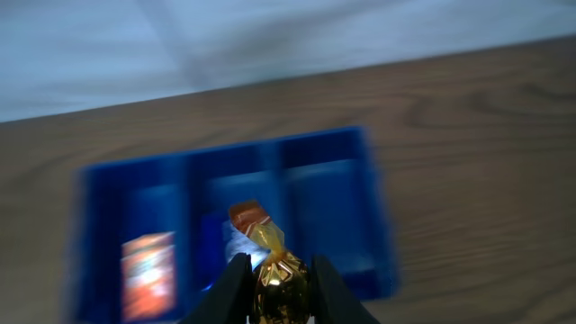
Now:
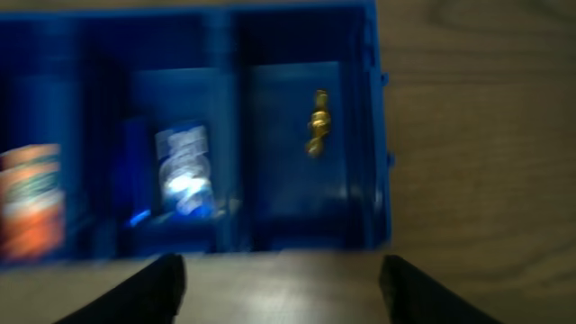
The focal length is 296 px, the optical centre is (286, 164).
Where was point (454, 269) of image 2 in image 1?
[463, 314]
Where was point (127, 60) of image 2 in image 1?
[205, 174]
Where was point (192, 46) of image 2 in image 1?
[248, 162]
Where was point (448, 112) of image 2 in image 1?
[433, 187]
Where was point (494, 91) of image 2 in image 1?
[465, 169]
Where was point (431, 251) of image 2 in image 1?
[441, 299]
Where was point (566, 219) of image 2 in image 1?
[549, 264]
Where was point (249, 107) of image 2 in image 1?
[287, 197]
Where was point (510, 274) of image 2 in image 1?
[514, 315]
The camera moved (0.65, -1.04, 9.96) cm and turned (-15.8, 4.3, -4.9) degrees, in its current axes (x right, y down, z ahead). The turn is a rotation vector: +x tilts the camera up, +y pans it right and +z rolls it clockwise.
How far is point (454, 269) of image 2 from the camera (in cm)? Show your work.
In image 1: (463, 314)
Lens distortion: small
With the camera's turn undone = (463, 314) rotated by (15.8, -4.3, 4.9) degrees = (411, 230)
Shift in x = 411 − 454 = -43 px
Pixels from centre = 411 − 286 = 125 px
Depth = (focal length × move right − pixels from centre × move ahead) ÷ shift = (296 × 0.65 − 125 × 9.96) ÷ (-43) = (192.4 − 1245) ÷ (-43) = -1052.6 ÷ (-43) = 24.5 cm
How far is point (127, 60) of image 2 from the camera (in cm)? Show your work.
In image 1: (205, 174)
Lens distortion: small
With the camera's turn undone = (205, 174) rotated by (15.8, -4.3, 4.9) degrees = (180, 82)
Shift in x = 180 − 127 = 53 px
Pixels from centre = 180 − 286 = -106 px
Depth = (focal length × move right − pixels from centre × move ahead) ÷ shift = (296 × 0.65 − (-106) × 9.96) ÷ 53 = (192.4 − (-1055.76)) ÷ 53 = 1248.16 ÷ 53 = 23.6 cm
